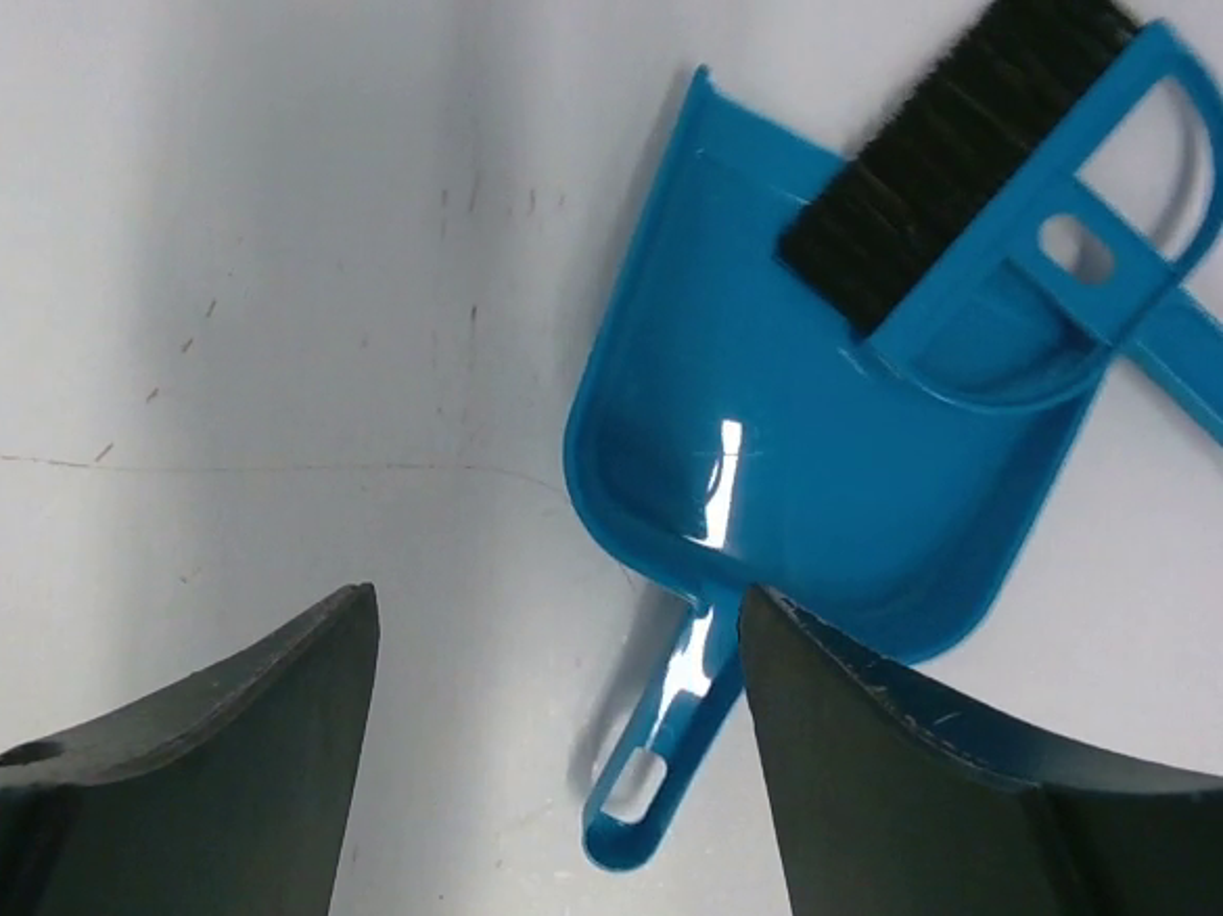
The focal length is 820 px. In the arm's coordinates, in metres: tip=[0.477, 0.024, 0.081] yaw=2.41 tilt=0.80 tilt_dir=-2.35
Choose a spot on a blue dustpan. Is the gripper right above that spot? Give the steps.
Blue dustpan: pixel (736, 450)
Spot straight below the gripper: (548, 549)
Error right in the image ≈ 0.048 m
Error up in the image ≈ 0.026 m
Image right, in the arm's axes = (cos(yaw), sin(yaw)) = (cos(2.41), sin(2.41)) = (-0.744, 0.668)
Image up, in the arm's axes = (-sin(yaw), cos(yaw)) = (-0.668, -0.744)
Move = error right × image right + error up × image up = 0.048 × (-0.744, 0.668) + 0.026 × (-0.668, -0.744) = (-0.053, 0.013) m
Goal = tip + move = (0.477, 0.024) + (-0.053, 0.013) = (0.424, 0.037) m
Length of the move = √((-0.053)² + 0.013²) = 0.055 m
Lined up (within 0.02 m)? 0.055 ≥ 0.02, so no
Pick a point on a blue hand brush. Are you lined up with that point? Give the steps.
Blue hand brush: pixel (933, 220)
Spot straight below the gripper: (548, 549)
Error right in the image ≈ 0.093 m
Error up in the image ≈ 0.081 m
Image right, in the arm's axes = (cos(yaw), sin(yaw)) = (cos(2.41), sin(2.41)) = (-0.744, 0.668)
Image up, in the arm's axes = (-sin(yaw), cos(yaw)) = (-0.668, -0.744)
Move = error right × image right + error up × image up = 0.093 × (-0.744, 0.668) + 0.081 × (-0.668, -0.744) = (-0.123, 0.002) m
Goal = tip + move = (0.477, 0.024) + (-0.123, 0.002) = (0.354, 0.026) m
Length of the move = √((-0.123)² + 0.002²) = 0.123 m
Lined up (within 0.02 m)? 0.123 ≥ 0.02, so no
